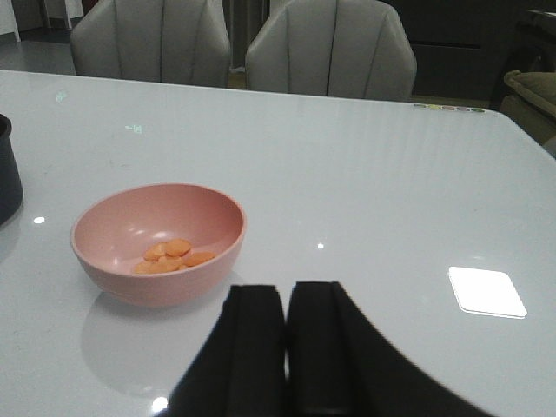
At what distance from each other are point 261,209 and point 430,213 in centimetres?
19.5

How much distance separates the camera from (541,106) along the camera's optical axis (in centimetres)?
134.9

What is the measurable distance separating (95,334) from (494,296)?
1.077 feet

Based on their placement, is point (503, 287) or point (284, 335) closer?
point (284, 335)

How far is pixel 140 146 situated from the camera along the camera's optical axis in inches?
24.32

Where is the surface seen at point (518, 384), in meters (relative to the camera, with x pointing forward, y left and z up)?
(0.298, -0.168, -0.128)

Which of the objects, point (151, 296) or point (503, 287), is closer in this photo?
point (151, 296)

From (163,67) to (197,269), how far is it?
1.224 metres

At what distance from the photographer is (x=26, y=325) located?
0.320m

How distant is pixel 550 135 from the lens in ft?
4.264

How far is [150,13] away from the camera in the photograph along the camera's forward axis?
1340 millimetres

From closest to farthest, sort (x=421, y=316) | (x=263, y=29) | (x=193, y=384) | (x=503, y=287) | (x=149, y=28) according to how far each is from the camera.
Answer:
(x=193, y=384)
(x=421, y=316)
(x=503, y=287)
(x=263, y=29)
(x=149, y=28)

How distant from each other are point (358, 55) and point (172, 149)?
82.6 centimetres

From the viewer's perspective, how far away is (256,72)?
3.983 ft

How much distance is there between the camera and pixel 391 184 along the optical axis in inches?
21.81

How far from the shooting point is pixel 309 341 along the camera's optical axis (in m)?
0.093

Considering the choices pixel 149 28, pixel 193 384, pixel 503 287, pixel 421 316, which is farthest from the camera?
pixel 149 28

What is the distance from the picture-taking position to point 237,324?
98mm

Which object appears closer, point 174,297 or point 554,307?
point 174,297

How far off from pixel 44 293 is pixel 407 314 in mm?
295

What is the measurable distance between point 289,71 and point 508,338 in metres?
1.074

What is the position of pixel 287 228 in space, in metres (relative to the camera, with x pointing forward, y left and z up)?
(0.450, -0.013, -0.032)

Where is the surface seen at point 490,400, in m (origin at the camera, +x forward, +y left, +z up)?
(0.285, -0.142, -0.134)
